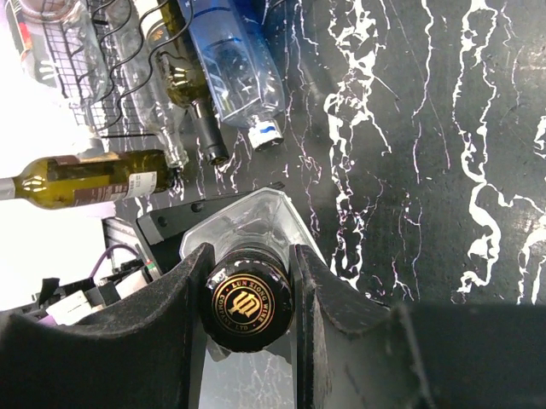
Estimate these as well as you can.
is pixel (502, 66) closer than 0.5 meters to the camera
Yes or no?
yes

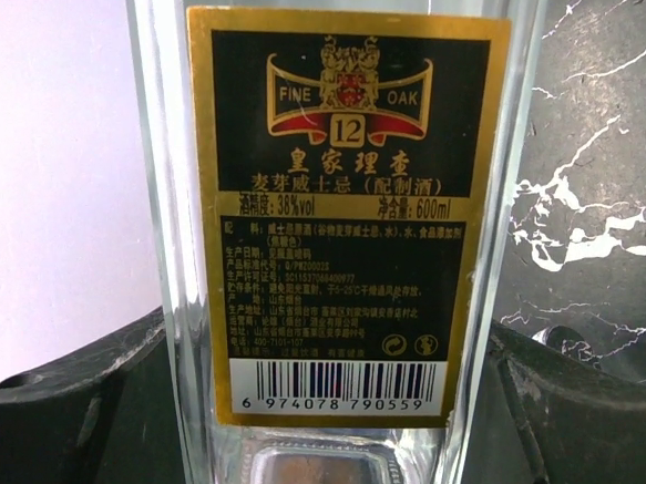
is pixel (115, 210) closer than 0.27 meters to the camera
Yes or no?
no

